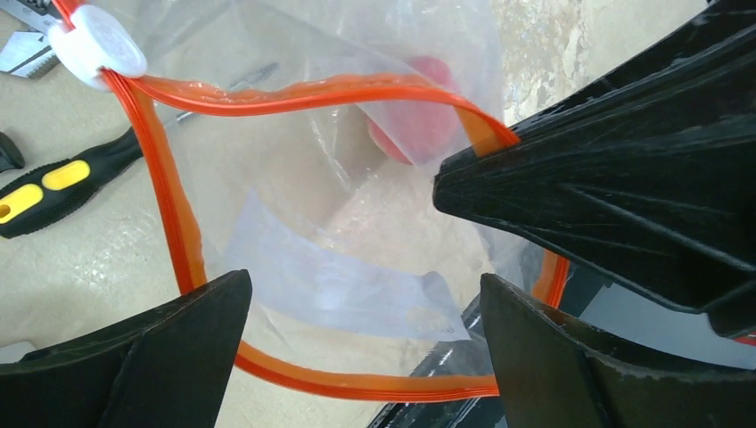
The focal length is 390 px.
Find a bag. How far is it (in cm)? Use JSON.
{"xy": [295, 187], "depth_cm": 30.6}
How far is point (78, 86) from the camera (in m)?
0.243
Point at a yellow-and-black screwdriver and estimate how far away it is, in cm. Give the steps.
Pixel: (53, 189)
Edges: (56, 162), (79, 208)
Span in the image = sqrt((79 - 56)**2 + (208 - 162)**2) = 51 px
True span ~ 2.9 cm
Distance = focal length * true span / span in the image = 390 * 2.9 / 51 = 22.2 cm
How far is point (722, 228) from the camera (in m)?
0.091
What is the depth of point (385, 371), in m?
0.363
